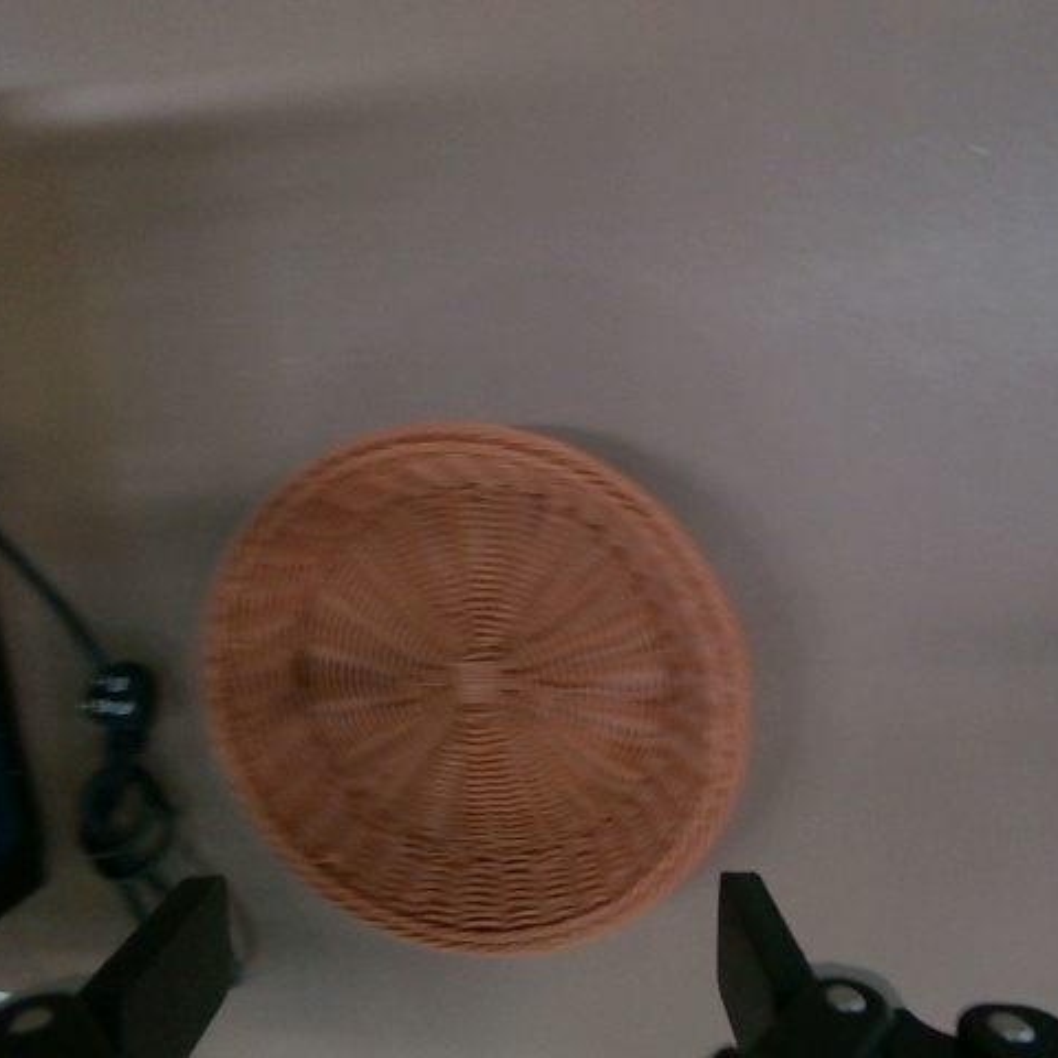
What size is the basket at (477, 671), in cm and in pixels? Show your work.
Actual size ≈ 28.5 cm
Opposite edges: (322, 456), (630, 918)
Size in the image = √((630 - 322)² + (918 - 456)²) = 555 px
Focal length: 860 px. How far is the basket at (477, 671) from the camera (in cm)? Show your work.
Depth = focal length × actual size / size in the image = 860 × 28.5 / 555 = 44.2 cm
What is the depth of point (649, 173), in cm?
42.9
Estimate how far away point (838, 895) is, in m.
0.481
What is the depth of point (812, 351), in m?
0.434
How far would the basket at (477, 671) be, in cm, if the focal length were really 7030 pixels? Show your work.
Depth = focal length × actual size / size in the image = 7030 × 28.5 / 555 = 361.0 cm
